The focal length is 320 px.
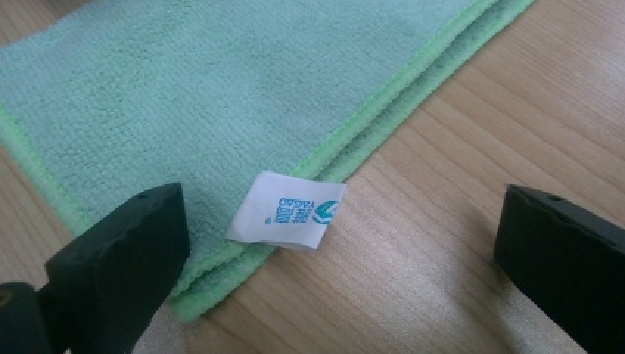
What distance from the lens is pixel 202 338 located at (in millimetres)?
89

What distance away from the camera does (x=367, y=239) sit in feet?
0.326

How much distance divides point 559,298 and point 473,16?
0.351ft

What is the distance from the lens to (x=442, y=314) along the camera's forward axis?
0.091 m

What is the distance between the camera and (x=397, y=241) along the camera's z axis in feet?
0.325

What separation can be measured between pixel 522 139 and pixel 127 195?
13.0cm

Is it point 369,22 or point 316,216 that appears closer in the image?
point 316,216

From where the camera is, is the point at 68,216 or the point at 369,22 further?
the point at 369,22

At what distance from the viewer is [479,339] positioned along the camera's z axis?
0.290 ft

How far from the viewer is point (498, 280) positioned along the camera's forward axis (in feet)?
0.309

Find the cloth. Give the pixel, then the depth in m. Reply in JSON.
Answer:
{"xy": [221, 95], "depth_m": 0.104}

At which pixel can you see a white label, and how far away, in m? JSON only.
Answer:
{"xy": [286, 211], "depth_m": 0.080}

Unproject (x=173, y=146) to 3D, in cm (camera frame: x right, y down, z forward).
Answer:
(-4.2, -0.9, 9.7)

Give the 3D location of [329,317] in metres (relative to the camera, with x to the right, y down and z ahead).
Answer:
(0.005, 0.040, 0.091)

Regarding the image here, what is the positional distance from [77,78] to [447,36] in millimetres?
133

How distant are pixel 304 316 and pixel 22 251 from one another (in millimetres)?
89

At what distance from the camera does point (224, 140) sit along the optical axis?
0.320 ft

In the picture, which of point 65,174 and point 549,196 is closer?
point 549,196

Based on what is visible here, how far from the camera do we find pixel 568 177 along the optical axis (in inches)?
4.18
